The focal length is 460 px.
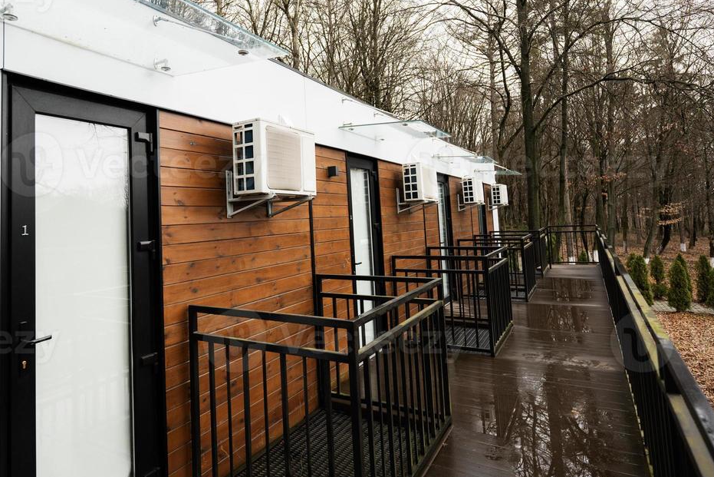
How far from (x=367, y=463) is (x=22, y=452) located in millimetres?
1845

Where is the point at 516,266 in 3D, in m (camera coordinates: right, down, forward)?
(2.80, 0.45, 9.08)

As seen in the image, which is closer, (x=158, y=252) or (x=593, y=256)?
(x=158, y=252)

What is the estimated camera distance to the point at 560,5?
9.08m

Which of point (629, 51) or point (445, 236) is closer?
point (445, 236)

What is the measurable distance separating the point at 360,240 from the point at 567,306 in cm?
382

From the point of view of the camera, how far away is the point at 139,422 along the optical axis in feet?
7.66

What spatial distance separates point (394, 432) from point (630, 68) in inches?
328

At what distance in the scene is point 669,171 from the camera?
1754 cm

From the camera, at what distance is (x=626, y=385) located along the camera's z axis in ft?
14.2

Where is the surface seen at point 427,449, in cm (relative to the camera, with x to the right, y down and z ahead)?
(39, 125, 305)

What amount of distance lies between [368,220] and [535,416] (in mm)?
2646

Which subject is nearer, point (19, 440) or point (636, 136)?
point (19, 440)

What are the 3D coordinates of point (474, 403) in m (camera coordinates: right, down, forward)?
(0.86, 1.25, 3.92)

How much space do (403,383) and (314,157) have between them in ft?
5.22

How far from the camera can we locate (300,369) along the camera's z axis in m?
3.70

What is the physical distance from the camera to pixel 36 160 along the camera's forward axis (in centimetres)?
182

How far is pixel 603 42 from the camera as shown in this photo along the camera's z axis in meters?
13.9

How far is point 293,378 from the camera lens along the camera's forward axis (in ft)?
11.9

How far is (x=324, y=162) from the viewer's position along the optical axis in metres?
4.38

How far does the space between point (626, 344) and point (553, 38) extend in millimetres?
9497

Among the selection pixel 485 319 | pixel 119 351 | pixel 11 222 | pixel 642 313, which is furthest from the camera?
pixel 485 319

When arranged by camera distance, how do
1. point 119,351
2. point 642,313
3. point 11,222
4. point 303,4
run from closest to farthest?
point 11,222, point 119,351, point 642,313, point 303,4
